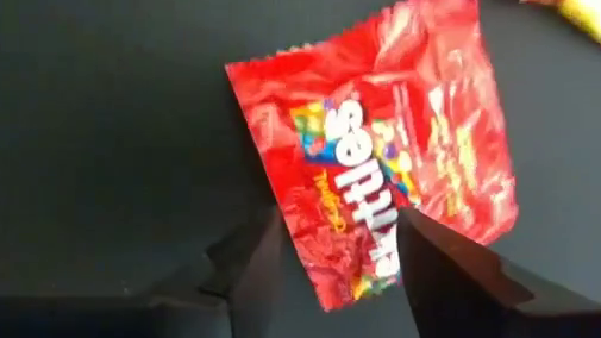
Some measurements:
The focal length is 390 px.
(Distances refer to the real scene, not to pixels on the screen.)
> Straight-line distance, point column 133, row 286 to point column 409, row 300?
Approximately 3.2 inches
> depth from camera for point column 409, row 300
Approximately 3.8 inches
> Please estimate how far point column 35, row 56 lies from point column 5, row 79.
Approximately 0.4 inches
> Please tell me the depth of point column 333, row 93 as seen from the camera.
Approximately 4.1 inches
